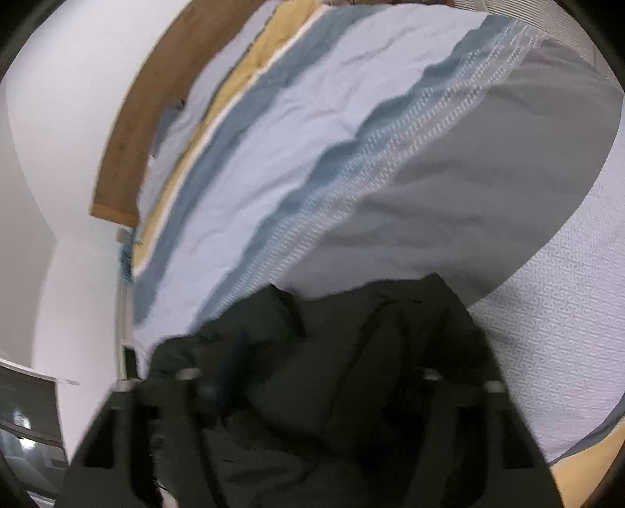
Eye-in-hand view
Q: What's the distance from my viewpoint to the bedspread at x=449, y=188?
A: roughly 7.4 inches
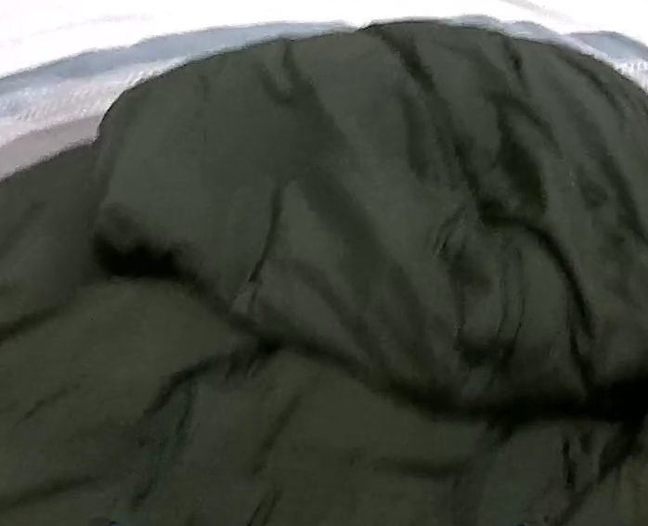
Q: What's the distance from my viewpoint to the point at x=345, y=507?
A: roughly 6.9 inches
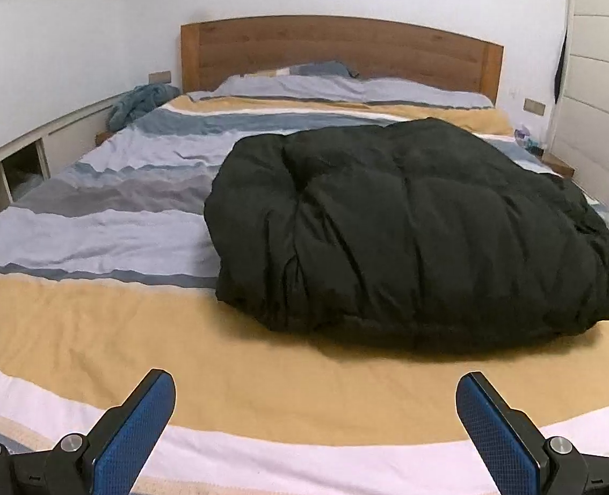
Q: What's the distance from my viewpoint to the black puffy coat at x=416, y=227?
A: roughly 11.1 inches
